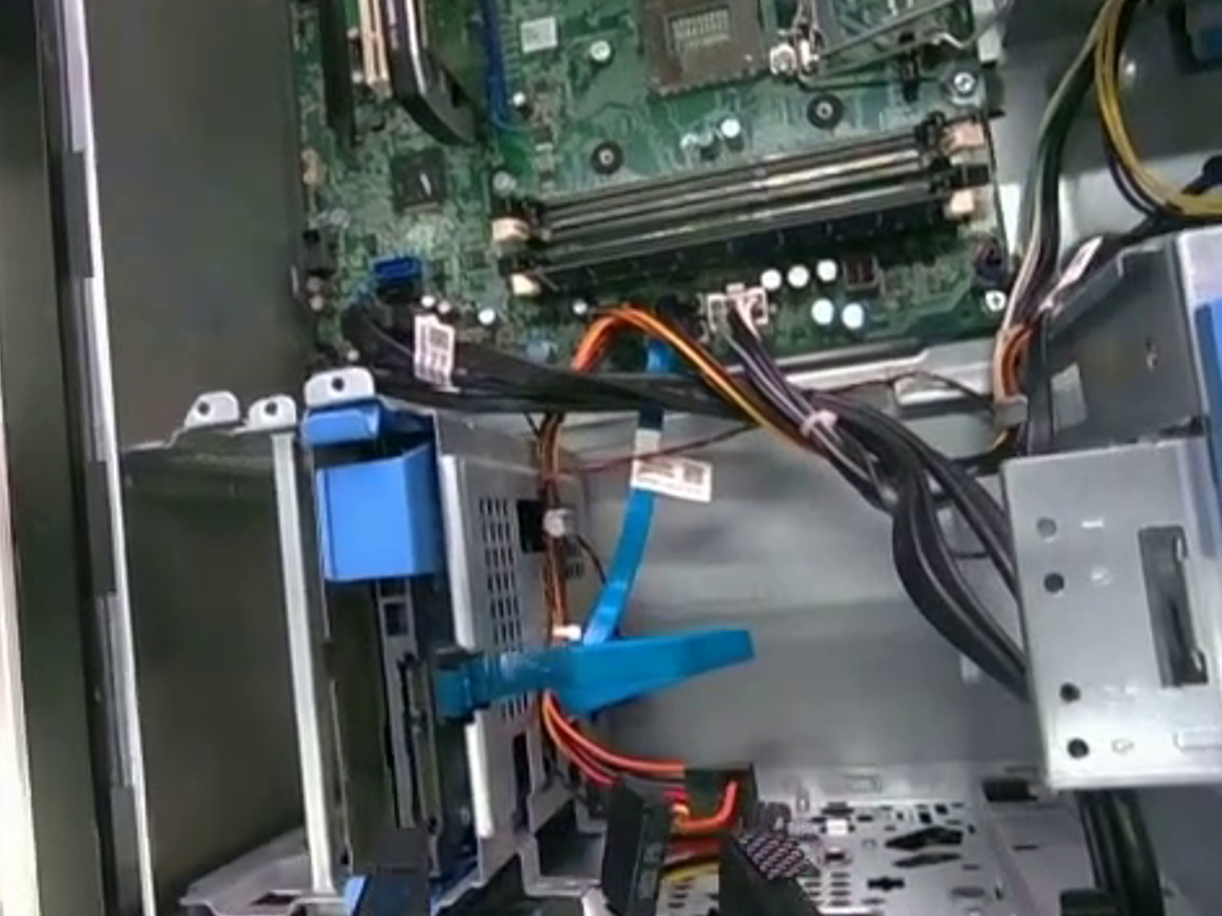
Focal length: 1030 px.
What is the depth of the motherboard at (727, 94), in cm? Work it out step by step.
Real span: about 25.0 cm
Opposite edges: (299, 104), (986, 89)
Apparent span = sqrt((986 - 299)^2 + (104 - 89)^2) = 687 px
Depth = focal length * real span / apparent span = 1030 * 25.0 / 687 = 37.5 cm
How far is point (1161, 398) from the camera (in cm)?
20.5
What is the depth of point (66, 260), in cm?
24.8
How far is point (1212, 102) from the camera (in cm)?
32.0
